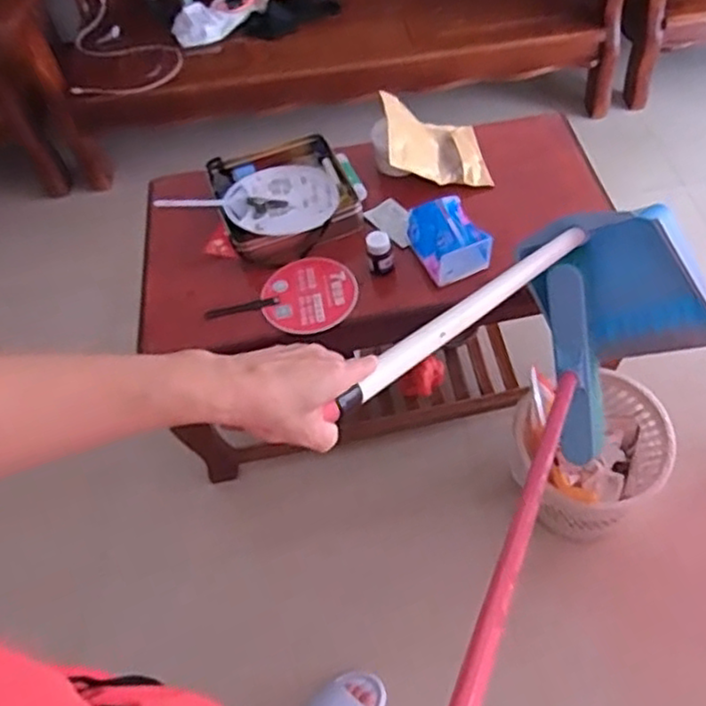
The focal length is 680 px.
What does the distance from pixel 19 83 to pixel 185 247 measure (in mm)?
963

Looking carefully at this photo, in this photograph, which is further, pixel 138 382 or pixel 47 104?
pixel 47 104

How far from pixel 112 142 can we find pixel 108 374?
67.86 inches

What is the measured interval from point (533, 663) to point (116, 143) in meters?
1.682

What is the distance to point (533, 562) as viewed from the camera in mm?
1256

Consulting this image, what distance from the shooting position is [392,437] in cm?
145.8

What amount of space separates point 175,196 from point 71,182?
968 millimetres

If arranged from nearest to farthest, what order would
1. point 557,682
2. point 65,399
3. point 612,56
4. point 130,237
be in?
point 65,399 < point 557,682 < point 612,56 < point 130,237

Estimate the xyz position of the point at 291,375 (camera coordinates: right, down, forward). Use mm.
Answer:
(-40, 14, 478)

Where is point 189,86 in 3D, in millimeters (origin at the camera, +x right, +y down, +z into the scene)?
(-424, -712, 1834)

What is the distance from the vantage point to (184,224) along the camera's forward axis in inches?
48.75

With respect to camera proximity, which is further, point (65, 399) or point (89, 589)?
point (89, 589)

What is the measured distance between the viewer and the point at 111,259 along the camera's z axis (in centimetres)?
215.2

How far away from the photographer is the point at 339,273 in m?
1.167

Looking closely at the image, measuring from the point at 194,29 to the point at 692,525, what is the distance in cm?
176.7

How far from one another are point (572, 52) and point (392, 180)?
0.828 m

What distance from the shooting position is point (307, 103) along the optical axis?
183.1cm

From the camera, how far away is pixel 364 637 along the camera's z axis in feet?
4.106

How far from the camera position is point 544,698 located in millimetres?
1092

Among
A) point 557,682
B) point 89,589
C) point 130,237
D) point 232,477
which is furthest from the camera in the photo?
point 130,237

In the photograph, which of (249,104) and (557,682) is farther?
(249,104)

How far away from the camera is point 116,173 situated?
2.040 m

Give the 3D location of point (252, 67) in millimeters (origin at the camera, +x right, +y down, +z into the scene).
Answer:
(-273, -802, 1899)
